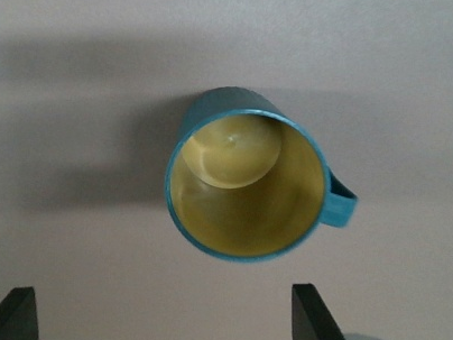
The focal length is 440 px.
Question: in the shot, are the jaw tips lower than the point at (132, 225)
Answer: yes

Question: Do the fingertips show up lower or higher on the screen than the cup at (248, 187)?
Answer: lower

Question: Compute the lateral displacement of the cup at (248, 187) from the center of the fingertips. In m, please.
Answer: 0.051 m to the right

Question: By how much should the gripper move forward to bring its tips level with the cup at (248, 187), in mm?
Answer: 149 mm

